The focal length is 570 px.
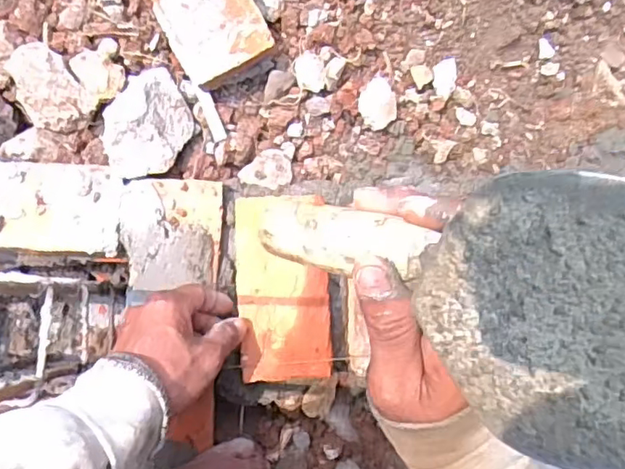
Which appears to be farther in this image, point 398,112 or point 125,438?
point 398,112

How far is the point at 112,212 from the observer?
0.497 meters

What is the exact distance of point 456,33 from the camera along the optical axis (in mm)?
530

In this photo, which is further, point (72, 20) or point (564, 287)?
point (72, 20)

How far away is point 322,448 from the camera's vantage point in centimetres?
51.8

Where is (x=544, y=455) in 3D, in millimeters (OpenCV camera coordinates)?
(74, 70, 182)

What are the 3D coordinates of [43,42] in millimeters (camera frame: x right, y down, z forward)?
(-240, -171, 509)

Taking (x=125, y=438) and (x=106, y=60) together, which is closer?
(x=125, y=438)

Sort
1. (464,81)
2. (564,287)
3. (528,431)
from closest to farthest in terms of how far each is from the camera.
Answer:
1. (564,287)
2. (528,431)
3. (464,81)

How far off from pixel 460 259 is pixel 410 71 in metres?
0.396

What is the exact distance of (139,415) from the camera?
1.133 ft

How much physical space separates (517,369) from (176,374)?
0.258 m

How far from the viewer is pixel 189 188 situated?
51.2 centimetres

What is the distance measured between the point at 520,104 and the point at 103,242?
40.9 centimetres

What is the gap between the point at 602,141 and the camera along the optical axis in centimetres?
54.2

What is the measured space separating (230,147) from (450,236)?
0.374 m

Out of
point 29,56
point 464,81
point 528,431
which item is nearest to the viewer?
point 528,431

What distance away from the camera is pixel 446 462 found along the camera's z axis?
0.849ft

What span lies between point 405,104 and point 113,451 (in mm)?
386

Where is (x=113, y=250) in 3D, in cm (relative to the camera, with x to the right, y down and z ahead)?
(-17.3, 1.4, 49.7)

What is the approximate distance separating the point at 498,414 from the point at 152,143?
388 millimetres

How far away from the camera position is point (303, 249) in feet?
0.971

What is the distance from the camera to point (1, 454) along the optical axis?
29.1 centimetres
